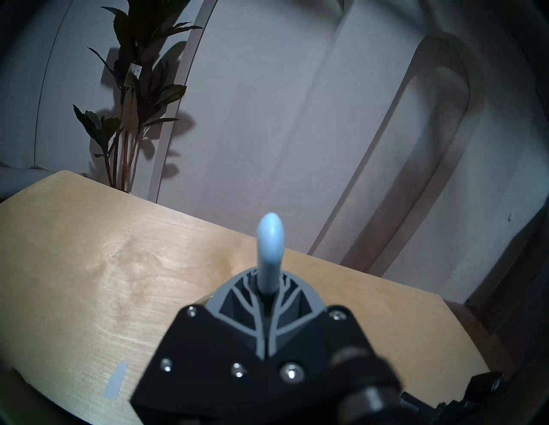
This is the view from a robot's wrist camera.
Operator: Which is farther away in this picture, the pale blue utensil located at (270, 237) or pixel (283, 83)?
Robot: Pixel (283, 83)
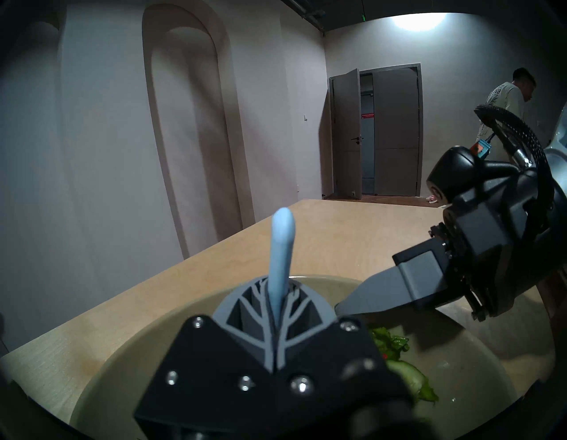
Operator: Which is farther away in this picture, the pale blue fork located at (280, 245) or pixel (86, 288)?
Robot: Pixel (86, 288)
